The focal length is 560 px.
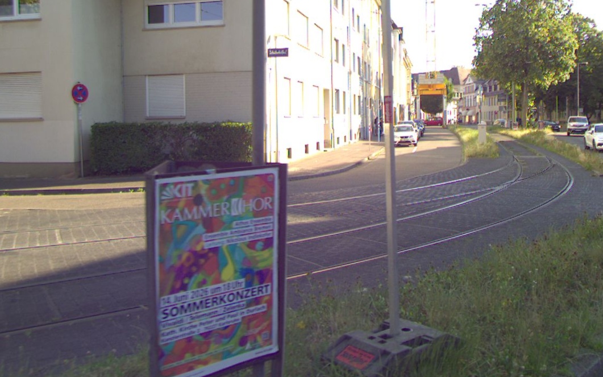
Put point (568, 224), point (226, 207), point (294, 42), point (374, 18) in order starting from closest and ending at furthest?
point (568, 224) < point (226, 207) < point (294, 42) < point (374, 18)

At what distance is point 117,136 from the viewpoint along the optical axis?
1747 cm

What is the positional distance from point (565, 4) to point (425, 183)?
5170 cm

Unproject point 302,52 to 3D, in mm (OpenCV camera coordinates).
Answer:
(57, -5703, 24177)

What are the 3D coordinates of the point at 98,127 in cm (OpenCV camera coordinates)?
(-621, -181, 1726)

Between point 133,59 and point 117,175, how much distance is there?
4459 mm

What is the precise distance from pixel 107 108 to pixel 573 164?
641 inches

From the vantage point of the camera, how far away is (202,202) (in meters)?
12.2

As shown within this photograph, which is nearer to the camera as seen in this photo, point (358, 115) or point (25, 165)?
point (25, 165)

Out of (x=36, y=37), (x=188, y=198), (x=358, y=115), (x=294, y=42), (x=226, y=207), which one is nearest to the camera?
(x=226, y=207)

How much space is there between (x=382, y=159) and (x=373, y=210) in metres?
14.6

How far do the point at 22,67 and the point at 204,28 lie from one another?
5.79 metres

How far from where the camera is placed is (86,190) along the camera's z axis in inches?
612

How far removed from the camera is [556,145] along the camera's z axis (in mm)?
29133

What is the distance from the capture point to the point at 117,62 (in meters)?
19.5

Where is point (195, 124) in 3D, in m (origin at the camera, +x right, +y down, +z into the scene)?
(-3.42, -1.99, 18.10)

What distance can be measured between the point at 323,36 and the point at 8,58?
1579 cm

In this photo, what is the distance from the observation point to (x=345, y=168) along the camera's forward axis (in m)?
21.0

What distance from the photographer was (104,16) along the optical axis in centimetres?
1850

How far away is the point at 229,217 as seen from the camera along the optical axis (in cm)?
1022

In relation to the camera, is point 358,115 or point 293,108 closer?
point 293,108

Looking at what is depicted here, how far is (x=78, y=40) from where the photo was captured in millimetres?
17254

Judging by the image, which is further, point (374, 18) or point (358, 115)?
point (374, 18)
